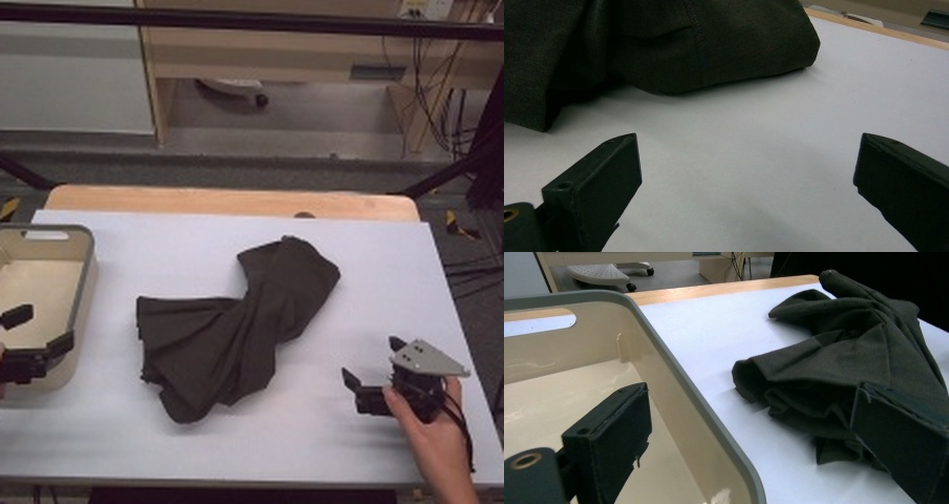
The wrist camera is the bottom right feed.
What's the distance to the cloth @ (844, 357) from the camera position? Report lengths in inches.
9.6
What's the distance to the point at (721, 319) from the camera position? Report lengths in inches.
16.1
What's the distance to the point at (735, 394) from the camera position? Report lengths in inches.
11.2
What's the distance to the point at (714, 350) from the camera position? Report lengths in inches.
13.5
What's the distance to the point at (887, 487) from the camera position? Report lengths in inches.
8.8
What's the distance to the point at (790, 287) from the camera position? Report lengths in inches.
22.1
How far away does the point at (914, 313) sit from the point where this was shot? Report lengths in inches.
10.9
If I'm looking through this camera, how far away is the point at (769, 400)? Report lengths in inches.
9.4
